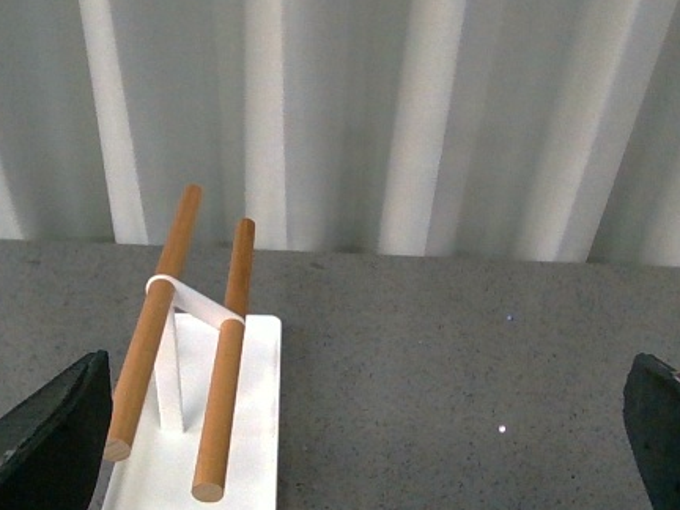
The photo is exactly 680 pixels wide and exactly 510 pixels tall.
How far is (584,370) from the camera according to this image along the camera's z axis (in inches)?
21.88

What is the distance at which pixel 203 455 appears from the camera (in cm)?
29.6

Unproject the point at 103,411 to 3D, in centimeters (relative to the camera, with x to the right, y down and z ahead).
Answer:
(-3.6, 2.4, 9.5)

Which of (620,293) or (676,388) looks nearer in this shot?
(676,388)

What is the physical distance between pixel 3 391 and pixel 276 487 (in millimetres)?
231

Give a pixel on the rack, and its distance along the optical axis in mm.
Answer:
[194,488], 285 mm

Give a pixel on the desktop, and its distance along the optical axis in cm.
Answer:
[463,443], 47.5 cm

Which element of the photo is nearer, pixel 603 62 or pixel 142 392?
pixel 142 392

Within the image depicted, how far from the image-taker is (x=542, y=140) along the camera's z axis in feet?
2.15

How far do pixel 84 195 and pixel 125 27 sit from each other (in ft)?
0.74

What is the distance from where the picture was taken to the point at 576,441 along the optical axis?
1.590ft

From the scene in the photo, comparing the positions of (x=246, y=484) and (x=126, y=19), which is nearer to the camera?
(x=246, y=484)

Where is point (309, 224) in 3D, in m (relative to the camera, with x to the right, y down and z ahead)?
(-0.033, -0.033, 0.673)

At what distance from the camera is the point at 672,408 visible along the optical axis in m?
0.09

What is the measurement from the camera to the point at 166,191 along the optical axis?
0.65 metres

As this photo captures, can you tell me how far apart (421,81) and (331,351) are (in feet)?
0.86

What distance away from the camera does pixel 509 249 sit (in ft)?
2.42

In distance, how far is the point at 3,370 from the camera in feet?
1.63

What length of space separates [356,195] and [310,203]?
0.179 ft
